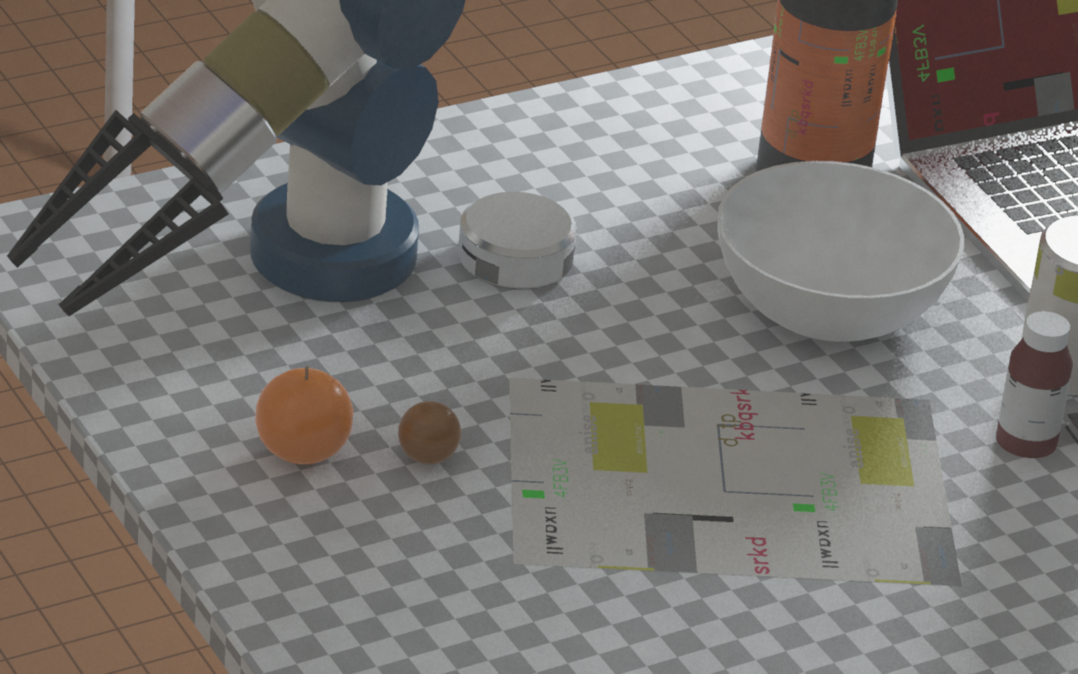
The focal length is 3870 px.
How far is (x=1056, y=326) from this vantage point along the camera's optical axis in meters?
2.642

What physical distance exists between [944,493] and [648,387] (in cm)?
22.4

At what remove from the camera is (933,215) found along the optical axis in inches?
110.97

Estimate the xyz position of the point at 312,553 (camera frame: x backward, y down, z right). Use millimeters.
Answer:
(-2532, 141, -148)

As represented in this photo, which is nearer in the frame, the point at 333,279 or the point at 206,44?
the point at 333,279

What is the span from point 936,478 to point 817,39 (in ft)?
1.228

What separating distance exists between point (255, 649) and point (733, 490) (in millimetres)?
370

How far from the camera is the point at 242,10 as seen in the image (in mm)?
4353

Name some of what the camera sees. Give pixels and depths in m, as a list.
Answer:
- can (517, 240): 2.792 m
- bowl (838, 248): 2.853 m

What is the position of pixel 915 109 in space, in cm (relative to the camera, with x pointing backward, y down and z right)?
(-297.6, -17.4, 28.9)

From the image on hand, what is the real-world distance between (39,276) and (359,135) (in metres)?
0.265

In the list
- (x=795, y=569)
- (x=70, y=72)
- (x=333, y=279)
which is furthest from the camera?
(x=70, y=72)

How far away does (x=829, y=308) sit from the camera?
2710 mm

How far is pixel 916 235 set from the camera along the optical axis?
283.1cm

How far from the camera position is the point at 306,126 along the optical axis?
2706 mm

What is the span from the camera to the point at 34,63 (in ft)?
13.858

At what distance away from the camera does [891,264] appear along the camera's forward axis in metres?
2.838

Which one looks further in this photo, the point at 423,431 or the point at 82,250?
the point at 82,250
